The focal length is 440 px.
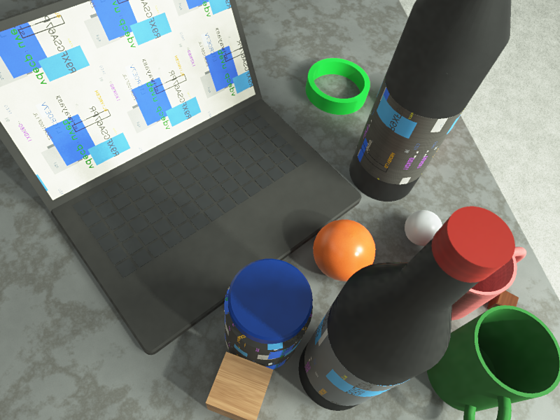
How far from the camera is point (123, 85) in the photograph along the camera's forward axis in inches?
19.42

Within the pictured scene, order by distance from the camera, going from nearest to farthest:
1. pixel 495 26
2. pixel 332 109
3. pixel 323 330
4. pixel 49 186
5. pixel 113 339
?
pixel 323 330 → pixel 495 26 → pixel 113 339 → pixel 49 186 → pixel 332 109

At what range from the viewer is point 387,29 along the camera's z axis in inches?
29.27

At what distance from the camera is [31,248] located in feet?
1.57

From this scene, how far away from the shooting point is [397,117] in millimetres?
444

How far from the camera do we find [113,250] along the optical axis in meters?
0.47

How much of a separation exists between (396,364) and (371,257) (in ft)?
0.67

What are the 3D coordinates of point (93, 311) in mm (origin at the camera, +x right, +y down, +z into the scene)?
(-194, 105, 452)

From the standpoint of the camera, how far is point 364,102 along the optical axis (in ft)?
2.12

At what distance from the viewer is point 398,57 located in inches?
16.21

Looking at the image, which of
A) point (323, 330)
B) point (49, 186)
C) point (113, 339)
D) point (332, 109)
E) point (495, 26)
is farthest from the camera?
point (332, 109)

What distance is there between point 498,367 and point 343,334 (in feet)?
0.89

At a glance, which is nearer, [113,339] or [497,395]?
[497,395]

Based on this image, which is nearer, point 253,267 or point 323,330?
point 323,330

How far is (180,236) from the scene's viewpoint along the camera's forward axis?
492 mm

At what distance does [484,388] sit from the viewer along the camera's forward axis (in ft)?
1.22

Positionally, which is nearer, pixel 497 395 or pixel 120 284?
pixel 497 395

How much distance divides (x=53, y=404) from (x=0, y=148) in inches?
12.72

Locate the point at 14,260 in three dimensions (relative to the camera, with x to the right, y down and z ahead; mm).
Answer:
(-287, 54, 471)

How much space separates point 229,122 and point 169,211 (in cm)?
15.6

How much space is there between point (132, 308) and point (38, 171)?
0.595ft

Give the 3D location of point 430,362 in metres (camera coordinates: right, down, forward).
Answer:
(0.093, 0.094, 0.268)

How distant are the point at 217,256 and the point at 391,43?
18.96 inches
